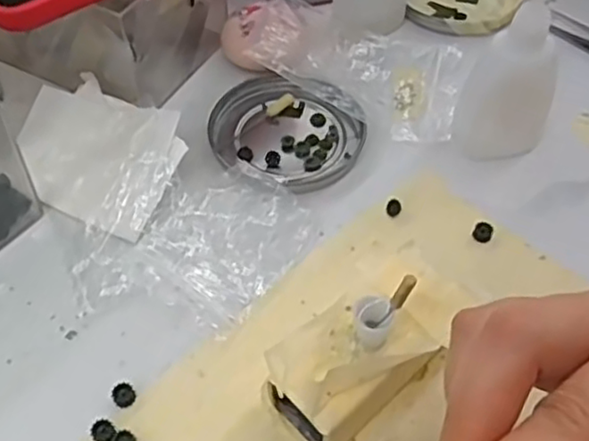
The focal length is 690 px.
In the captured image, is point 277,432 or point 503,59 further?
point 503,59

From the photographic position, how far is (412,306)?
0.264 metres

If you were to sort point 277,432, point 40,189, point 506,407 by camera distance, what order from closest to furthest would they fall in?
1. point 506,407
2. point 277,432
3. point 40,189

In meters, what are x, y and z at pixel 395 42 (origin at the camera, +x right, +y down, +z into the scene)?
(0.059, -0.104, 0.404)

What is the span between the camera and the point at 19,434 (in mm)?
269

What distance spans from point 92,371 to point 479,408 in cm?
17.0

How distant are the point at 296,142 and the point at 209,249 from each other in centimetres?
8.5

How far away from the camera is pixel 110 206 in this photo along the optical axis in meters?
0.316

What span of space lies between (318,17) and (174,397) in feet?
0.754

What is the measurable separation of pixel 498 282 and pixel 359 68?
14.5 centimetres

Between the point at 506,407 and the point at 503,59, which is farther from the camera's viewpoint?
the point at 503,59

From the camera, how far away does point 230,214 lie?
12.45 inches

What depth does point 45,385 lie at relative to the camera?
28.2 centimetres

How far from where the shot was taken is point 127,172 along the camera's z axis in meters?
0.320

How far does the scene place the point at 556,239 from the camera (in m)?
0.326

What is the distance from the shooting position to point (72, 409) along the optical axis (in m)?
0.276

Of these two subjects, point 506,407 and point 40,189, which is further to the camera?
point 40,189

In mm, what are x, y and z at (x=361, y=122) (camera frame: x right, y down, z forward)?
(35, -51, 356)

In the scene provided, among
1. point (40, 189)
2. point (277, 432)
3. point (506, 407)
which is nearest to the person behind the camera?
point (506, 407)

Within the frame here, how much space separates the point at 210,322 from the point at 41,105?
0.147m

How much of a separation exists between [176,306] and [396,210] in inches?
4.45

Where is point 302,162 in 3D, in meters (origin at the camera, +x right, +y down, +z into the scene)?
(0.004, -0.030, 0.353)

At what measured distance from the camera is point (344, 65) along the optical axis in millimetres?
383
